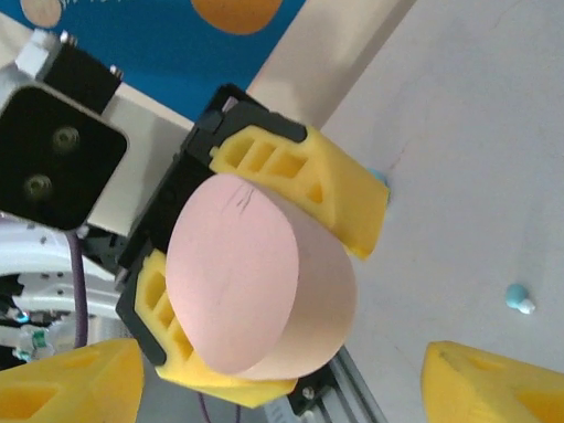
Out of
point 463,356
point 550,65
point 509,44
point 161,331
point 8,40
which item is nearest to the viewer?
point 463,356

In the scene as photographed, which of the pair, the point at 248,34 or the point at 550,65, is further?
the point at 248,34

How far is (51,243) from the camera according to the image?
1.036 ft

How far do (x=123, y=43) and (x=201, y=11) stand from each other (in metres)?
0.124

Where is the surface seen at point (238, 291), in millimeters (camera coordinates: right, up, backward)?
(-10, -18, -97)

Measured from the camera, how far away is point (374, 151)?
0.606 meters

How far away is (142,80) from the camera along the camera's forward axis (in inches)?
25.76

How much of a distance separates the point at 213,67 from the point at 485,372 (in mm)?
672

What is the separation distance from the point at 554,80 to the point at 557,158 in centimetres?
9.3

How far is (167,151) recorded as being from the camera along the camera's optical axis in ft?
0.587

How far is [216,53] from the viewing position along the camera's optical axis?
2.197 ft

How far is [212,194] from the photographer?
0.379 feet

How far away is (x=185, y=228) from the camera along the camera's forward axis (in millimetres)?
120

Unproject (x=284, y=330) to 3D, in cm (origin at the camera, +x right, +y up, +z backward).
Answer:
(0.0, -2.3, -8.5)

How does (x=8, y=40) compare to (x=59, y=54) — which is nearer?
(x=59, y=54)

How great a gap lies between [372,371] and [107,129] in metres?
0.413

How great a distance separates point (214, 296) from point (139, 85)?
628 millimetres

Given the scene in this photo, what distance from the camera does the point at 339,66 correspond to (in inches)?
29.51

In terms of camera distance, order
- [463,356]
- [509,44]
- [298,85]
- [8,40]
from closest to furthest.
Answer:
[463,356], [509,44], [8,40], [298,85]

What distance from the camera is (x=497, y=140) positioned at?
46.1cm

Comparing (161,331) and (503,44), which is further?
(503,44)

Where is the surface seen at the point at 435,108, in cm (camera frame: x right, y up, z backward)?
(19.5, 13.1, -54.9)

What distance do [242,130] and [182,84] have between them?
58.1cm
